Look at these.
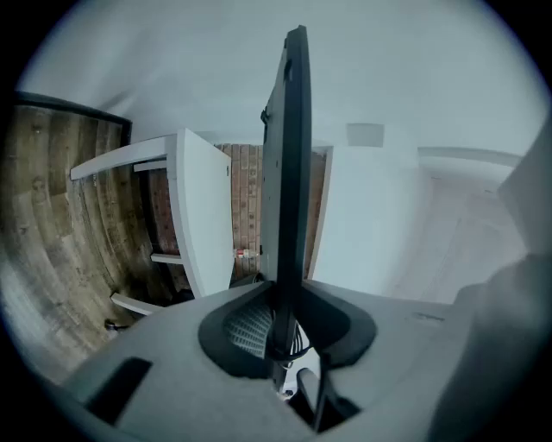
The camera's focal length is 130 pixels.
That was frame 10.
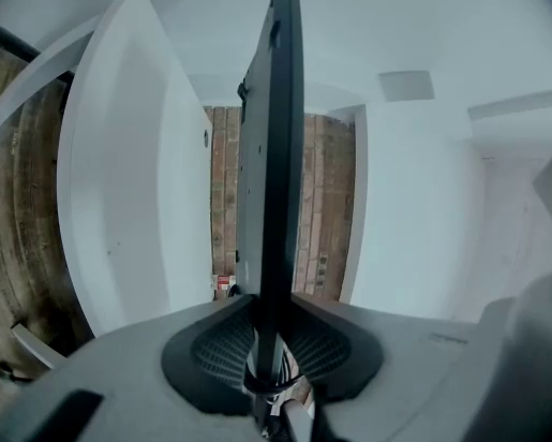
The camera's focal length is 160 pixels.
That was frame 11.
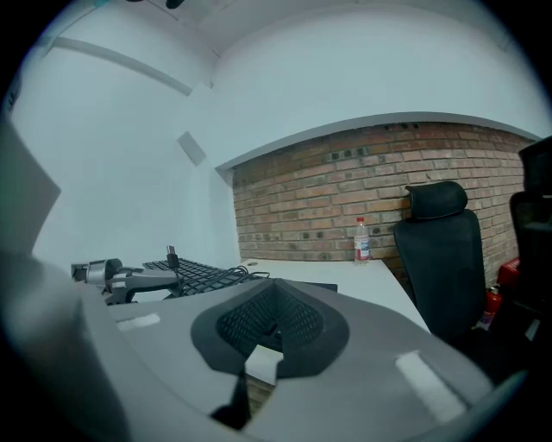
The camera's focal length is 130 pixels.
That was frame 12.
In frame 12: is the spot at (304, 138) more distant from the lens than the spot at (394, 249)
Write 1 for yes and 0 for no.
1
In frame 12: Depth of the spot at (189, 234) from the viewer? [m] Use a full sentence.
The camera's distance to the spot at (189, 234) comes out to 0.816 m.
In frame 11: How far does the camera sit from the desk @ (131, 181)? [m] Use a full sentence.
The camera is separated from the desk @ (131, 181) by 0.189 m.
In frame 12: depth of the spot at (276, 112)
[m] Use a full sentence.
Seen from the camera, the spot at (276, 112) lies at a depth of 0.628 m.
